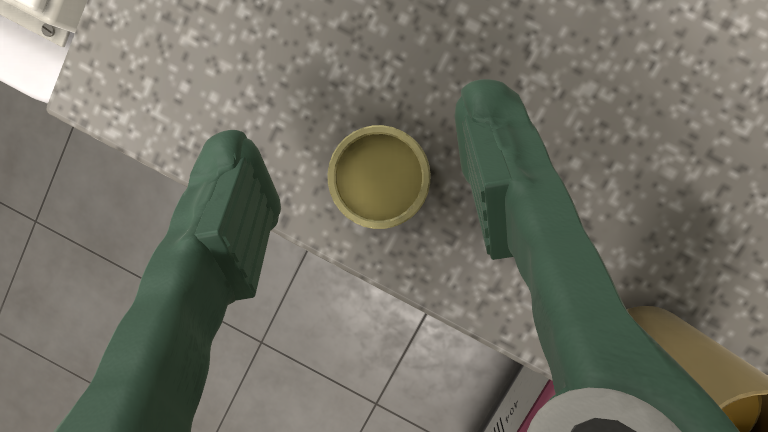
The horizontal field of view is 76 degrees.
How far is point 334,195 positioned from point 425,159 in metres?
0.033

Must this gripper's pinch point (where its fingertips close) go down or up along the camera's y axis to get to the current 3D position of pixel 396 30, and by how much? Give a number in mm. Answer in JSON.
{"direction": "up", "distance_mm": 50}

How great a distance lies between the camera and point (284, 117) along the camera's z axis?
7.13 inches

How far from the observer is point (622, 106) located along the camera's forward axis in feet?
0.557

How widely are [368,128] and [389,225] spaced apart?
3.3 centimetres

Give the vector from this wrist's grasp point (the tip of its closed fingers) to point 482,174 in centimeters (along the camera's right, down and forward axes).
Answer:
(2.6, 0.8, -3.6)

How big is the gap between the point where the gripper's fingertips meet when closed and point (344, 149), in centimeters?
2.9

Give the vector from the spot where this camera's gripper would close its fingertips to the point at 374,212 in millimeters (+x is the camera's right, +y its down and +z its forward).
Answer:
(3, 15, 32)

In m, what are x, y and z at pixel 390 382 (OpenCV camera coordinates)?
(0.015, 0.378, 1.110)

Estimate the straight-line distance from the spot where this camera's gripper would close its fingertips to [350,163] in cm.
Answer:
3.1

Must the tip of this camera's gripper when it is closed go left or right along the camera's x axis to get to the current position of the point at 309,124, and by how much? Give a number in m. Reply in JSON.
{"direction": "left", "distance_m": 0.022}

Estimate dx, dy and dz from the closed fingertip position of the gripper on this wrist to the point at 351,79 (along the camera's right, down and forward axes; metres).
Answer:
(-0.006, -0.033, 0.042)

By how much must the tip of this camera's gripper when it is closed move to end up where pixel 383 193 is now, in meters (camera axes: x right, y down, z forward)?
(0.006, 0.009, 0.031)

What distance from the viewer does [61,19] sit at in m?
0.283

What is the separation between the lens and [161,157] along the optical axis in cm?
18.7

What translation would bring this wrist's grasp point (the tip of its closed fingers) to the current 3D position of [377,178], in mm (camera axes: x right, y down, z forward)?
(4, 4, 30)

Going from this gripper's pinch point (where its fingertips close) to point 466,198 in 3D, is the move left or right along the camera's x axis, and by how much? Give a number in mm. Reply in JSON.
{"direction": "right", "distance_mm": 36}

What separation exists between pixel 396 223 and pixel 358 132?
1.28 inches

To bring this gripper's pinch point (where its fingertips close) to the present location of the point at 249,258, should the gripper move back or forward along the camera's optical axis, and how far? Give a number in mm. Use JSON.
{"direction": "back", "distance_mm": 20}

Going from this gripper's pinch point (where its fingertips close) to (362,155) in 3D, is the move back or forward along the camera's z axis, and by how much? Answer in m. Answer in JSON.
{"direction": "forward", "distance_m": 0.030}
